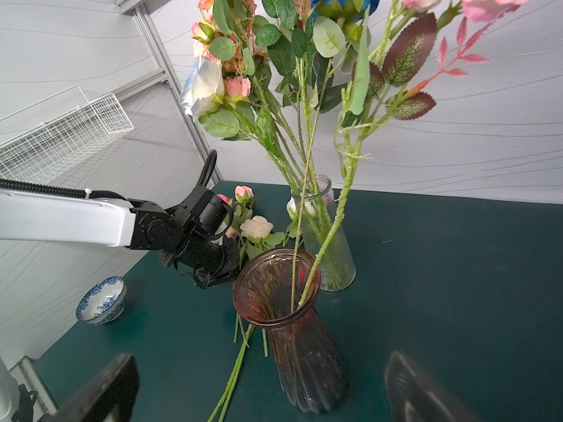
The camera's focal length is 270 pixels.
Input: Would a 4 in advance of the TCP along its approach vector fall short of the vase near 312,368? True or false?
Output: True
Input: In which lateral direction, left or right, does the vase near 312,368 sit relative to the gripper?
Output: I'm going with right.
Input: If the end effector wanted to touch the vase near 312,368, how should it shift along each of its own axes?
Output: The gripper should go 2.6 in right, 8.6 in down and 6.3 in forward.
